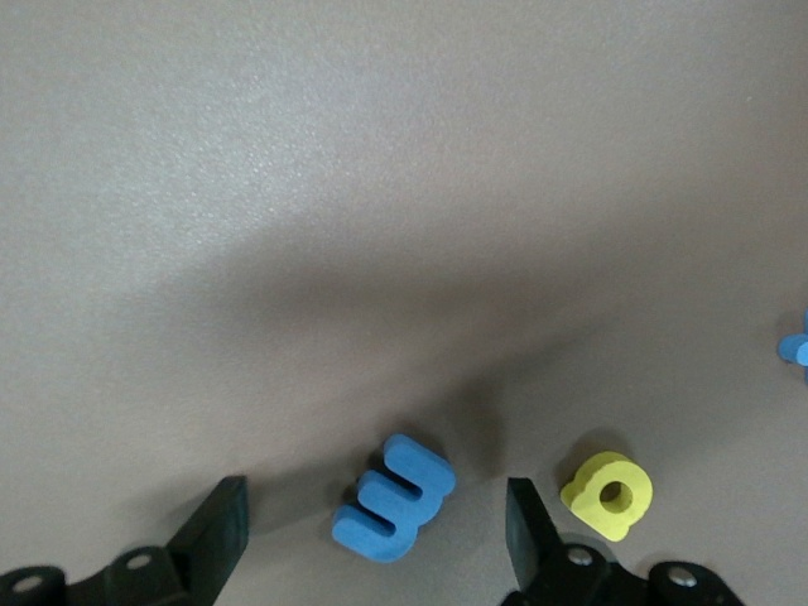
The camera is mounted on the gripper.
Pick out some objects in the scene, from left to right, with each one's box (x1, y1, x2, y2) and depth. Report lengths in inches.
blue foam letter: [332, 434, 456, 563]; 5.7 in
yellow foam letter: [561, 452, 653, 542]; 6.4 in

